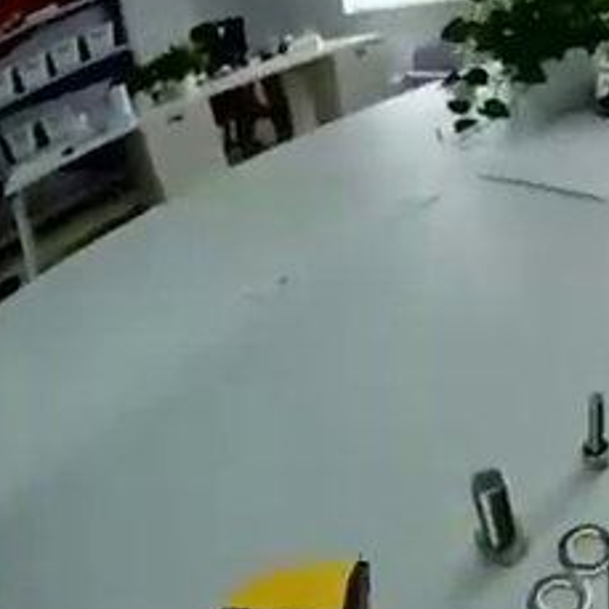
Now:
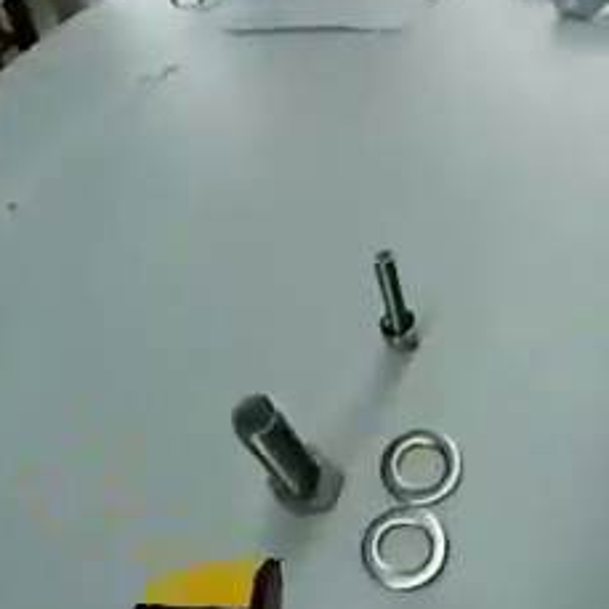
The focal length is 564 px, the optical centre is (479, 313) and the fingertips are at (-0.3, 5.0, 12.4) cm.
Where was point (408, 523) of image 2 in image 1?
[568, 585]
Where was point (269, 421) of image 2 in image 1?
[496, 487]
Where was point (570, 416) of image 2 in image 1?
out of view
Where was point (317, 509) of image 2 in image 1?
[505, 562]
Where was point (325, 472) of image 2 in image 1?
[519, 537]
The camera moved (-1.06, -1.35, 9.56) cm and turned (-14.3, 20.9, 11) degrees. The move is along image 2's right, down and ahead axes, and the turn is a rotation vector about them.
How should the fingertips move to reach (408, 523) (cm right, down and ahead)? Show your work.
In image 1: (568, 585)
Lens distortion: too large to triangulate
Estimated depth: about 22.7 cm
Right of the camera: about -3.0 cm
Down from the camera: about 8.9 cm
Offset = (right, down, depth) - fingertips = (-3.0, 8.9, 22.7) - (-0.3, 5.0, 12.4) = (-2.7, 3.9, 10.3) cm
Is that point where the fingertips would close? no
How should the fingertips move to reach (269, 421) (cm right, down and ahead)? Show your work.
In image 1: (496, 487)
Lens distortion: noticeable, but triangulation still works here
With the camera's turn undone = (496, 487) rotated by (14.3, -20.9, -11) degrees = (308, 359)
Disparity in y = 359 - 421 = -62 px
Pixels from centre = 359 - 313 = 46 px
Depth = (focal length * move down - pixels from centre * move ahead) / disparity = (564 * (-1.35) - 46 * 9.56) / (-62) = (-761.4 - 439.76) / (-62) = -1201.16 / (-62) = 19.4 cm
Right of the camera: about -7.7 cm
Down from the camera: about 4.0 cm
Offset = (right, down, depth) - fingertips = (-7.7, 4.0, 19.4) - (-0.3, 5.0, 12.4) = (-7.4, -1.0, 7.0) cm
Is that point where the fingertips would close? no
